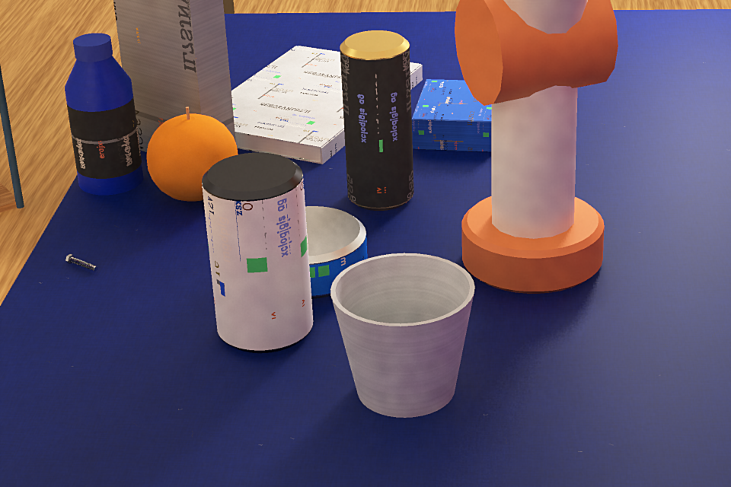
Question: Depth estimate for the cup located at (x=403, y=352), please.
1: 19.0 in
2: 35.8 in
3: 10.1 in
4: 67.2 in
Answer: 2

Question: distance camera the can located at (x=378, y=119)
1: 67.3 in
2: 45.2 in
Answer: 2

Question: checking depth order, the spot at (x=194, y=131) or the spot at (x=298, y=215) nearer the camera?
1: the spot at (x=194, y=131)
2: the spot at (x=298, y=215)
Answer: 2

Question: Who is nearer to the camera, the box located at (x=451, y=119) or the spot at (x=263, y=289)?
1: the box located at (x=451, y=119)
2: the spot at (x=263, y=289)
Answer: 2

